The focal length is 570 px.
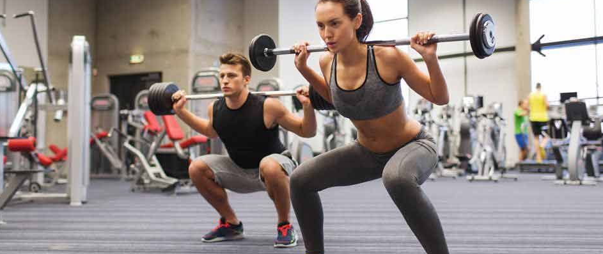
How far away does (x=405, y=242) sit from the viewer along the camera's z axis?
2.63 meters

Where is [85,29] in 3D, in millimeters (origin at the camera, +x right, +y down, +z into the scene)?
(-4046, -1831, 10636)

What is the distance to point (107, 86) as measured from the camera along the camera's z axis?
35.4 feet

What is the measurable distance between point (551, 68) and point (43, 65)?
9.60 metres

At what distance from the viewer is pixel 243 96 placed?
2.67 m

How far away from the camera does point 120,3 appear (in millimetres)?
10614

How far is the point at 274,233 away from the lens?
2.98m

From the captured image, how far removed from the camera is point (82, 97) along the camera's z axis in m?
4.47

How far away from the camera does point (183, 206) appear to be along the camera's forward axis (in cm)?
446

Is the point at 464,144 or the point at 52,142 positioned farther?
the point at 52,142

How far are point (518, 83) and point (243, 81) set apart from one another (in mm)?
9789

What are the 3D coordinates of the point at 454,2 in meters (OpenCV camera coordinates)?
(3.31, -2.69, 12.30)

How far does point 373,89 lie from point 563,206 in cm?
297

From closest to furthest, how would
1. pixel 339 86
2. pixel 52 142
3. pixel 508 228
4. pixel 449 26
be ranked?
pixel 339 86 → pixel 508 228 → pixel 52 142 → pixel 449 26

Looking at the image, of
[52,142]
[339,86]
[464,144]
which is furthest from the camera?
[52,142]

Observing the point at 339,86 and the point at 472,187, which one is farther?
the point at 472,187

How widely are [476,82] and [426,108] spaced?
15.1 feet

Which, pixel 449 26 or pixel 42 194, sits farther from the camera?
pixel 449 26

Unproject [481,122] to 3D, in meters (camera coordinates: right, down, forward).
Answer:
(2.30, -0.06, 7.29)

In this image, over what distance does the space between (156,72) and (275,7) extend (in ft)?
7.95

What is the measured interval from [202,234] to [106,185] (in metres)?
4.65

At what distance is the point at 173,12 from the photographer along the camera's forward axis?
393 inches

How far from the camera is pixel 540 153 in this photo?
1048 centimetres
